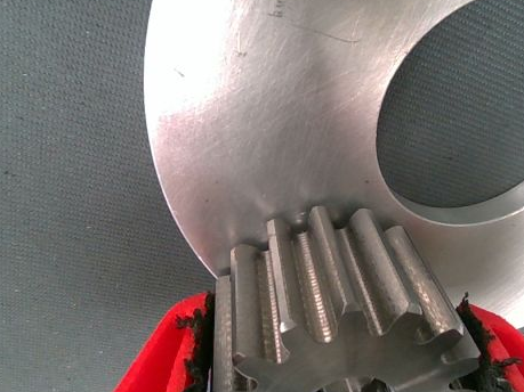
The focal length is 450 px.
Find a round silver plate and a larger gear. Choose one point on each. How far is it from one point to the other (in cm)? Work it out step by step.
Round silver plate: pixel (263, 99), depth ≈ 8.1 cm
Larger gear: pixel (337, 351), depth ≈ 7.2 cm
Gap across the image ≈ 4.5 cm
Depth gap = 8.1 - 7.2 = 0.9 cm
Distance = √(gap across the image² + depth gap²) = √(4.5² + 0.9²) = 4.6 cm
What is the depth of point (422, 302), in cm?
7.6
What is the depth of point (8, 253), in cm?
10.0
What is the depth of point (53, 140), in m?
0.09
